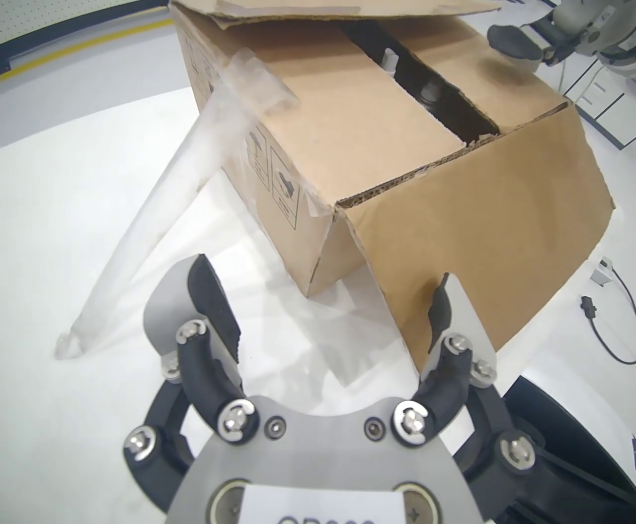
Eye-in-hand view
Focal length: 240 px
Query: Depth reading at the spot at (64, 196)?
[A] 10.2 in
[B] 21.7 in
Result: A
Query: Is the spot at (465, 335) farther from the camera than the spot at (200, 57), or is it the other way around?
[A] the spot at (465, 335)
[B] the spot at (200, 57)
Result: B
Query: Depth to the spot at (175, 10), please.
[A] 6.7 in
[B] 3.1 in
Result: A
Query: How far away from the viewer does the spot at (547, 222) sit?
[A] 1.5 in
[B] 4.2 in
[C] 7.0 in
[D] 2.5 in
Result: C
Query: Please tell me whether the spot at (183, 363) or the spot at (113, 38) is farther from the camera.
[A] the spot at (113, 38)
[B] the spot at (183, 363)
Result: A
